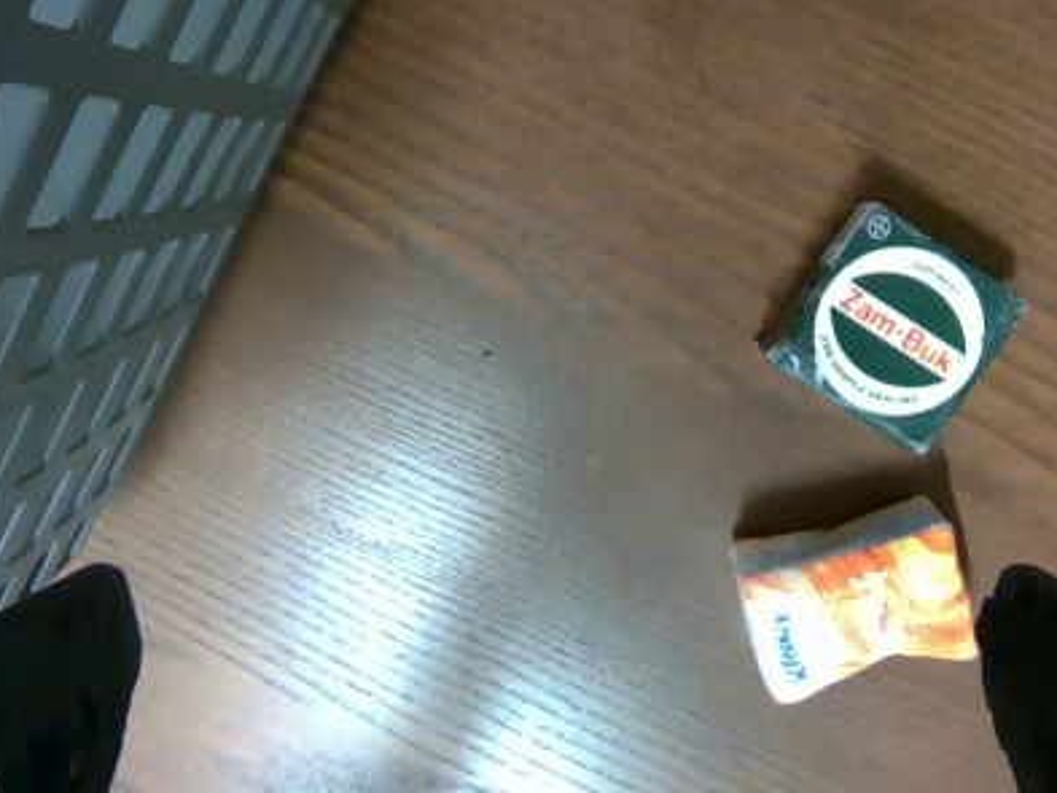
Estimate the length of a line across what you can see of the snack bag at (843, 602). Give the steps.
Physical size ≈ 7.2 cm
Opposite edges: (749, 626), (961, 574)
Size in pixels = √((961 - 749)² + (626 - 574)²) = 218 px
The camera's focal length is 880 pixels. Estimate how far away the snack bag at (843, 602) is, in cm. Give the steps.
Depth = focal length · physical size / size in pixels = 880 · 7.2 / 218 = 29.1 cm
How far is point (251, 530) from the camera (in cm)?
33.7
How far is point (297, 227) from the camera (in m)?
0.32
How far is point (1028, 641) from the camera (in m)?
0.08
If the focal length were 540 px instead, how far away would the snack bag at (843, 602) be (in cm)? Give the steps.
Depth = focal length · physical size / size in pixels = 540 · 7.2 / 218 = 17.8 cm
